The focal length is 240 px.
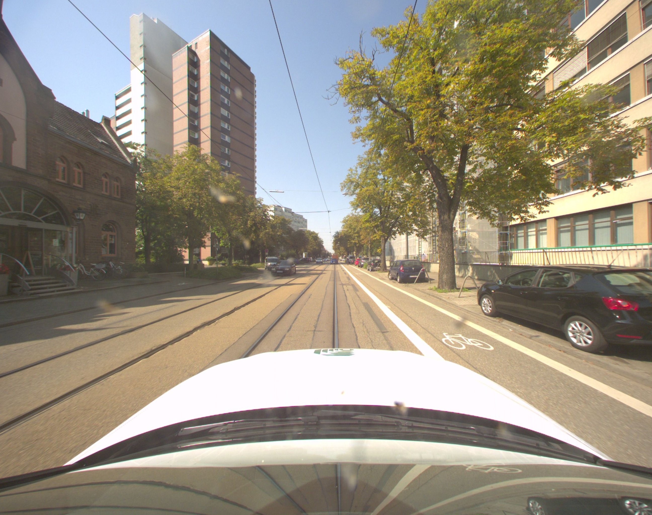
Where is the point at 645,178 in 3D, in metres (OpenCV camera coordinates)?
(18.12, -4.41, 14.06)

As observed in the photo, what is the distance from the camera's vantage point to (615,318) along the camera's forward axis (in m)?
3.78

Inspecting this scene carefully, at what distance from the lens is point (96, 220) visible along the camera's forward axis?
15381 mm

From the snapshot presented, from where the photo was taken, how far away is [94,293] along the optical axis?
11.1 m

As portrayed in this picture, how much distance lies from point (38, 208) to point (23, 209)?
1.85 meters

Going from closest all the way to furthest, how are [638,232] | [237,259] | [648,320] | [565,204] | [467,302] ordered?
[648,320] → [467,302] → [638,232] → [565,204] → [237,259]

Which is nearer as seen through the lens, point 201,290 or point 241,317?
point 241,317

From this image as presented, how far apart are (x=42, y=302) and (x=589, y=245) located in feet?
100

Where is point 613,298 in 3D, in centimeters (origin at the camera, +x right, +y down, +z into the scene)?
(444, 65, 382)

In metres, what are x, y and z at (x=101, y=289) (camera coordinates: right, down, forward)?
(-11.00, 1.57, 11.71)

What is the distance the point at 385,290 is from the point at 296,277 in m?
9.79

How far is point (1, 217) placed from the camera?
30.4 feet

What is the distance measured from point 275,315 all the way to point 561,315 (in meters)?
6.22

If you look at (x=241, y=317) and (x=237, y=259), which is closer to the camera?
(x=241, y=317)

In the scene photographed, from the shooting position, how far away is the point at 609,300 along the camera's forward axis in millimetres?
3875

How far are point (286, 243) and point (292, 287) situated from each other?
41177 millimetres

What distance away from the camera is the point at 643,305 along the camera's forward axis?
12.3 feet

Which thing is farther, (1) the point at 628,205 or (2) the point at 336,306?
(1) the point at 628,205

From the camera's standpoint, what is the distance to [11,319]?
22.3 ft

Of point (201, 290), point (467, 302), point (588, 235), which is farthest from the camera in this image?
point (588, 235)

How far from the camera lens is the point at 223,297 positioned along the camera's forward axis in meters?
10.0

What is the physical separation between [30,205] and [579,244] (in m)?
33.3

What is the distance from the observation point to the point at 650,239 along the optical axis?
14002 mm
